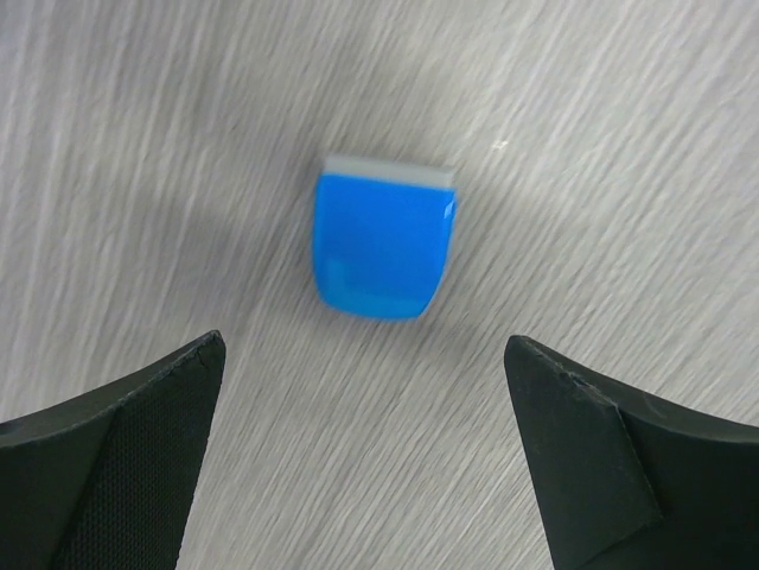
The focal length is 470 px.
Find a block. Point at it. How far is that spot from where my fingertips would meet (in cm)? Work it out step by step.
Where the fingertips would meet: at (370, 344), depth ~ 14.9 cm
Block: at (382, 244), depth ~ 14.2 cm
Ahead = object depth - fingertip depth = 14.2 - 14.9 = -0.7 cm
Right of the fingertips ~ 0.4 cm
Down from the fingertips ~ -3.1 cm
Straight-line distance = sqrt(ahead**2 + right**2 + down**2) = sqrt((-0.7)**2 + 0.4**2 + (-3.1)**2) = 3.2 cm
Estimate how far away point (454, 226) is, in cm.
16.1
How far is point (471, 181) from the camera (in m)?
0.156
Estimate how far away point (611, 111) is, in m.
0.146
